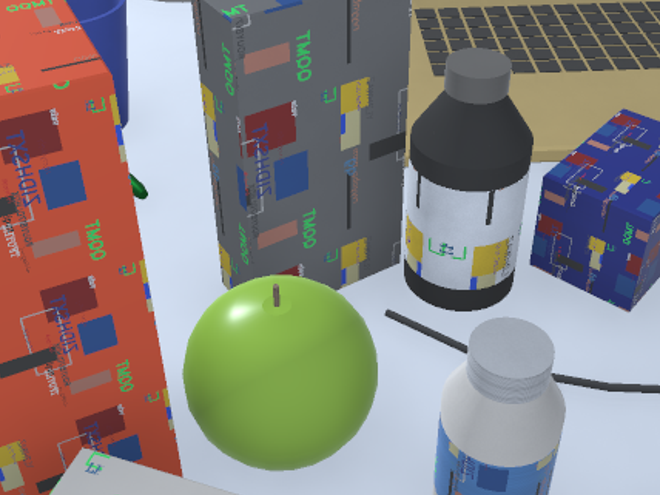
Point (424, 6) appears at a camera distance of 0.728 m.
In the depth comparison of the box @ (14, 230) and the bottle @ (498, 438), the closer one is the box.
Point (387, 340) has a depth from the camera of 0.453 m.
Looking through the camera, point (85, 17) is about 0.601 m away.
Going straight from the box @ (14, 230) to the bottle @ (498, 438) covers 0.177 m.
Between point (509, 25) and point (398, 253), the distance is 0.290 m.
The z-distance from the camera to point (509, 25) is 0.698 m.
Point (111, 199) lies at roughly 0.278 m from the camera.
